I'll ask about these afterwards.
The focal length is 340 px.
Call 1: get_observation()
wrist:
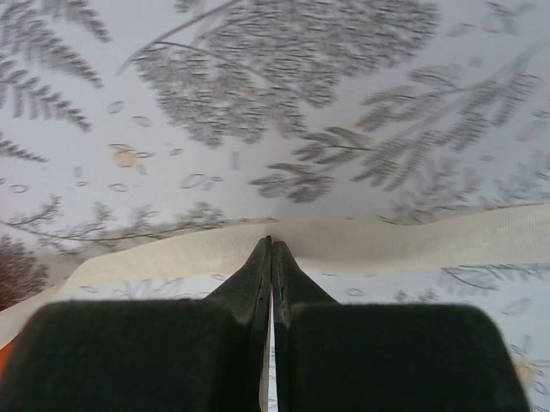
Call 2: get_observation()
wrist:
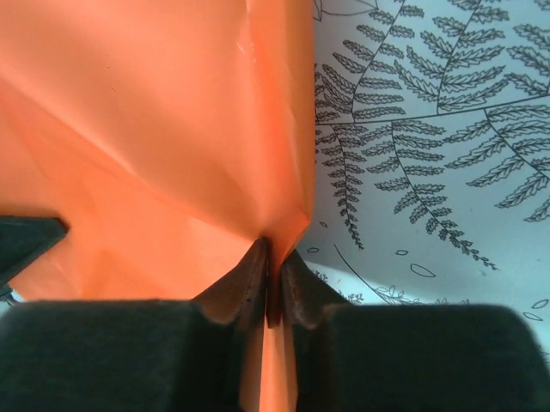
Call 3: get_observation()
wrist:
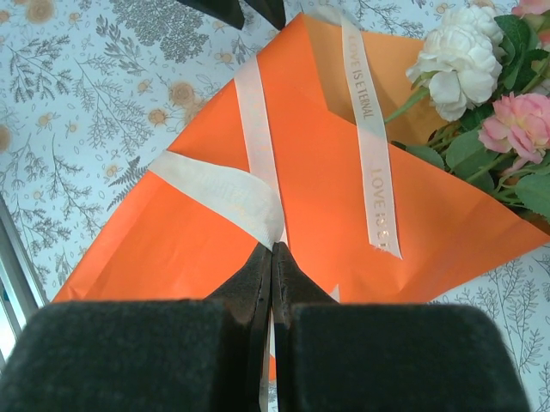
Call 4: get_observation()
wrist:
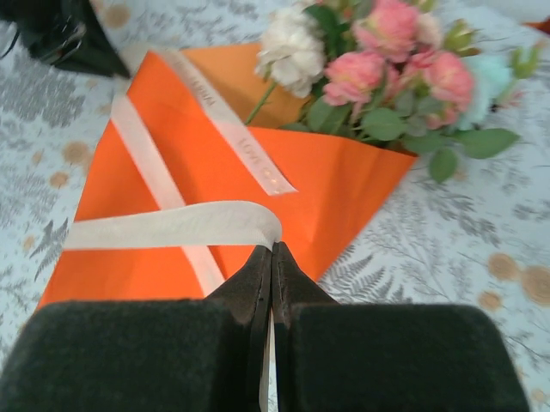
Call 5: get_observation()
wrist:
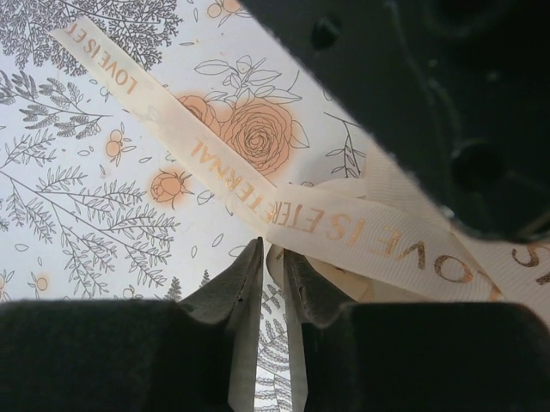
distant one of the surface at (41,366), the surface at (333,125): the surface at (333,125)
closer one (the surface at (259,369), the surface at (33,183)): the surface at (259,369)
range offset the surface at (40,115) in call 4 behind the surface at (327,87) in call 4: 10.3 centimeters
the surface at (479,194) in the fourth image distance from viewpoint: 36.8 centimeters
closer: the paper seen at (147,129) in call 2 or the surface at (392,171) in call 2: the surface at (392,171) in call 2
